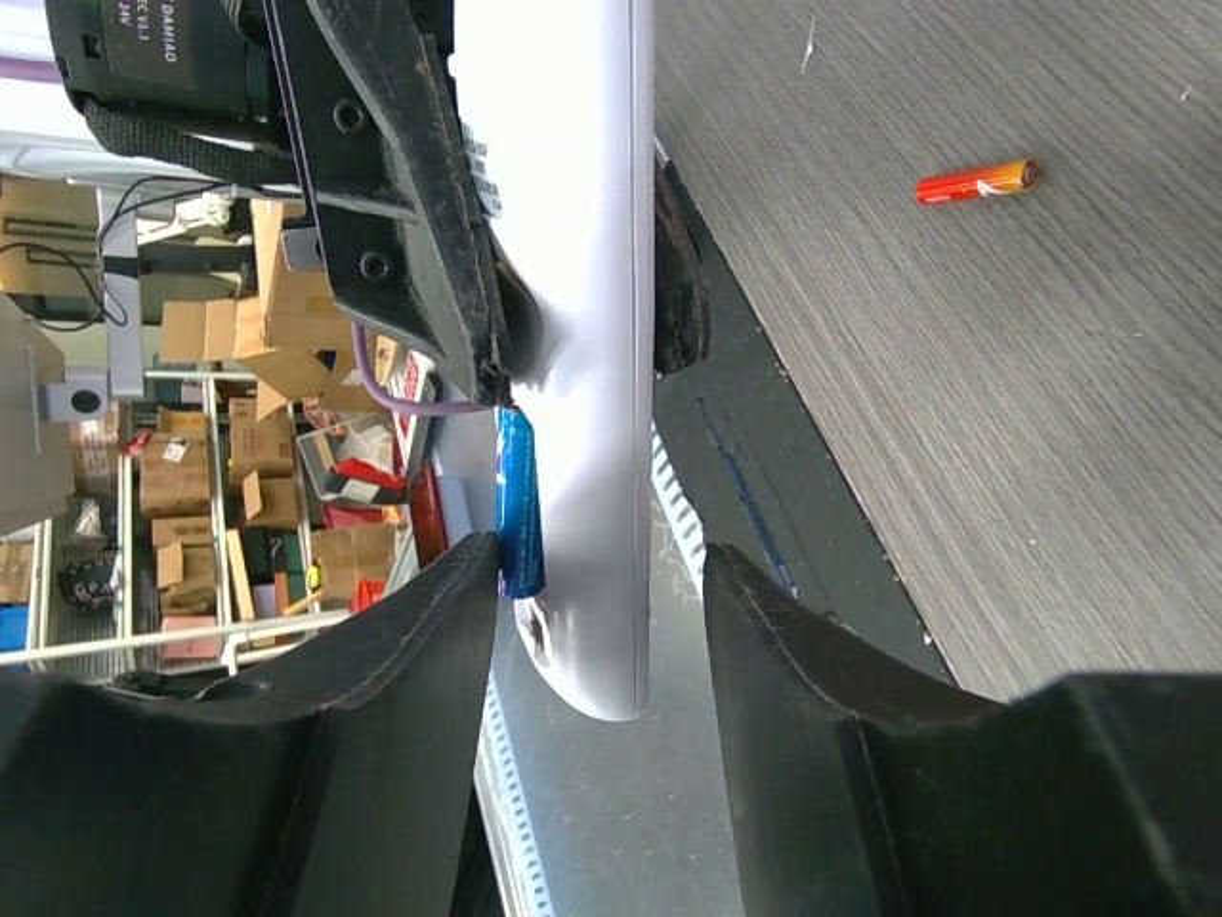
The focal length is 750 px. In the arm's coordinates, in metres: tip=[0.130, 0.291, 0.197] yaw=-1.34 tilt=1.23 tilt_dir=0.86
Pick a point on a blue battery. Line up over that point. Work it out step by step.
Blue battery: at (520, 524)
Going straight down, the gripper lands at: (1085, 514)
Error right in the picture ≈ 0.006 m (as if seen from straight overhead; perspective puts the point's pixel left of the landing spot)
Error up in the picture ≈ 0.006 m
Picture right, in the arm's axes = (cos(yaw), sin(yaw)) = (cos(-1.34), sin(-1.34)) = (0.229, -0.973)
Picture up, in the arm's axes = (-sin(yaw), cos(yaw)) = (0.973, 0.229)
Move = error right × picture right + error up × picture up = 0.006 × (0.229, -0.973) + 0.006 × (0.973, 0.229) = (0.007, -0.004) m
Target = tip + move = (0.130, 0.291) + (0.007, -0.004) = (0.137, 0.287) m
Length of the move = √(0.007² + (-0.004)²) = 0.008 m
Lined up before moving (within 0.02 m)? 0.008 < 0.02, so yes
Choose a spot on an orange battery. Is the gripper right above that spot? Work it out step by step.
Orange battery: at (1016, 176)
Going straight down, the gripper lands at: (1085, 514)
Error right in the picture ≈ -0.016 m
Error up in the picture ≈ 0.113 m
Picture right, in the arm's axes = (cos(yaw), sin(yaw)) = (cos(-1.34), sin(-1.34)) = (0.229, -0.973)
Picture up, in the arm's axes = (-sin(yaw), cos(yaw)) = (0.973, 0.229)
Move = error right × picture right + error up × picture up = -0.016 × (0.229, -0.973) + 0.113 × (0.973, 0.229) = (0.106, 0.041) m
Target = tip + move = (0.130, 0.291) + (0.106, 0.041) = (0.236, 0.332) m
Length of the move = √(0.106² + 0.041²) = 0.114 m
Lined up (within 0.02 m)? 0.114 ≥ 0.02, so no
